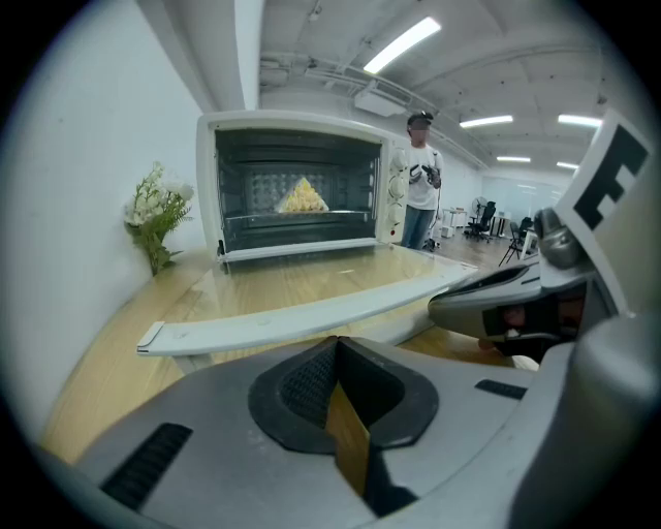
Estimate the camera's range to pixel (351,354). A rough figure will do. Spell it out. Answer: four inches
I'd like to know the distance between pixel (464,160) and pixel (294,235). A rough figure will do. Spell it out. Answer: two hundred fifty-six inches
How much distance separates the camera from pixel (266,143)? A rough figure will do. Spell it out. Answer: nine inches
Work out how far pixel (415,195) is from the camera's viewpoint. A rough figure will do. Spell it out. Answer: forty-seven inches
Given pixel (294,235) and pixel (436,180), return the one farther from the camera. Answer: pixel (436,180)
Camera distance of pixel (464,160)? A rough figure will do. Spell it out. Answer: one hundred forty-five inches
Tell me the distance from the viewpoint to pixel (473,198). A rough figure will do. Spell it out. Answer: one hundred sixty-eight inches
